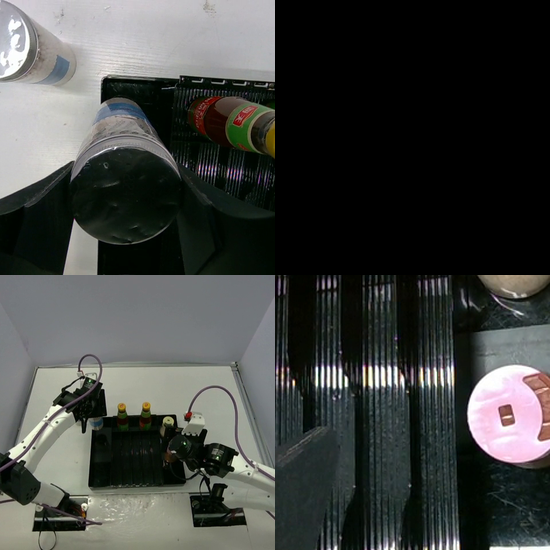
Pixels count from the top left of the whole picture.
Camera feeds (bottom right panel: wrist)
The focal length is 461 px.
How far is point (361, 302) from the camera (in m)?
0.35
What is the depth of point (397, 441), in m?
0.33
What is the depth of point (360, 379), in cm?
34.6
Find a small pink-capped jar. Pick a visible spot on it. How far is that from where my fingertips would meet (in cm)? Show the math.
Where the fingertips would meet: at (471, 438), depth: about 14.9 cm
Small pink-capped jar: at (522, 416), depth: about 21.4 cm
Ahead = object depth - fingertip depth = 21.4 - 14.9 = 6.5 cm
Right of the fingertips: about 2.4 cm
Down from the fingertips: about -0.1 cm
Distance = sqrt(ahead^2 + right^2 + down^2) = sqrt(6.5^2 + 2.4^2 + (-0.1)^2) = 6.9 cm
